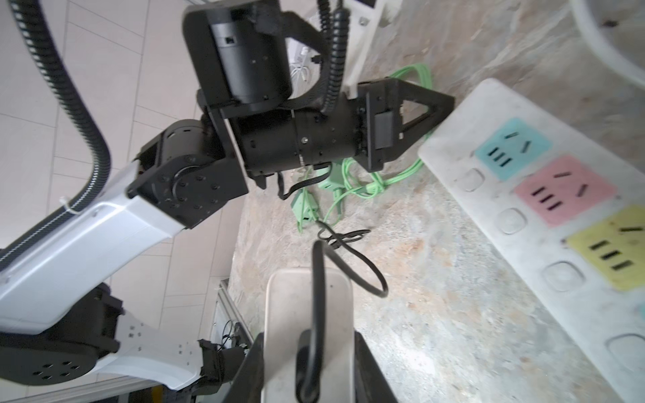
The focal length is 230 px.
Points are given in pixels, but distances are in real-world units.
direct distance the point at <410, 166>–the point at <363, 229> - 9.8 centimeters
distance camera to the point at <363, 229> - 31.3 centimeters
the point at <124, 296> farther than the point at <281, 245> by - 15.8 centimeters
range offset the point at <550, 321> behind the point at <568, 278> - 2.3 centimeters
